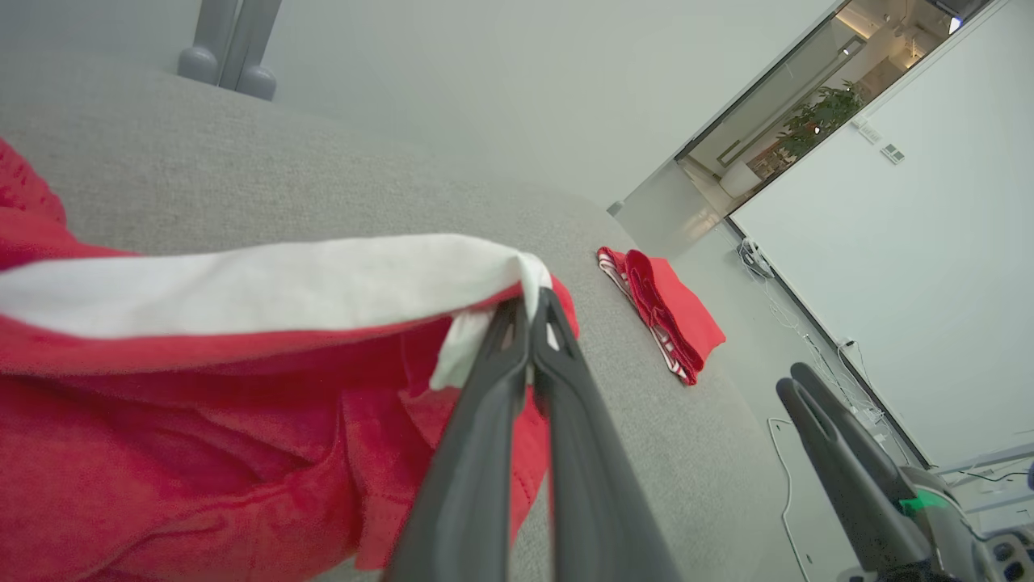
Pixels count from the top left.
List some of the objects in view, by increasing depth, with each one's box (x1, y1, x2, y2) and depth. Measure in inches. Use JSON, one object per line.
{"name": "folded red cloth", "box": [598, 247, 726, 386], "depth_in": 16.7}
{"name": "green potted plant", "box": [723, 81, 866, 197], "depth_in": 150.4}

